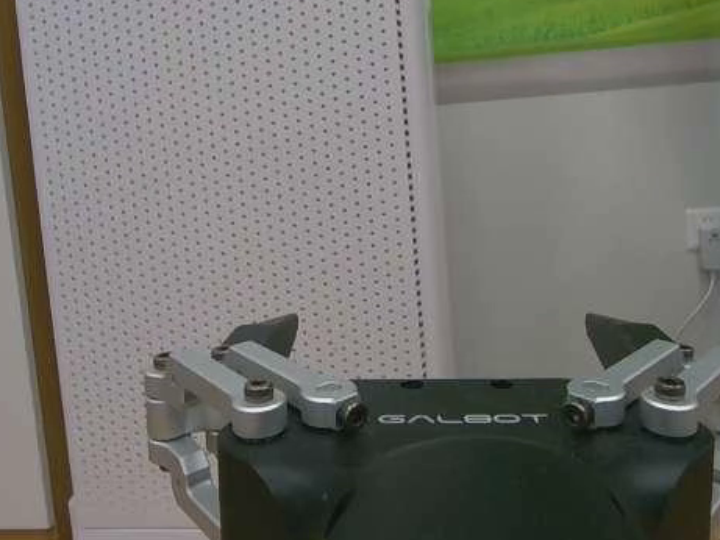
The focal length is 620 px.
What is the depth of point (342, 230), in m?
0.807
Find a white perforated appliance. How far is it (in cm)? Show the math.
Position in the image: (224, 161)
Edge pixels: (39, 195), (434, 144)
Apparent size = sqrt((434 - 39)^2 + (195 - 144)^2) = 398 px
Actual size ≈ 55.9 cm
Depth = focal length * actual size / apparent size = 620 * 55.9 / 398 = 87.1 cm
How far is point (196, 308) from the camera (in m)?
0.840
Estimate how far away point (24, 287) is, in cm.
89.9
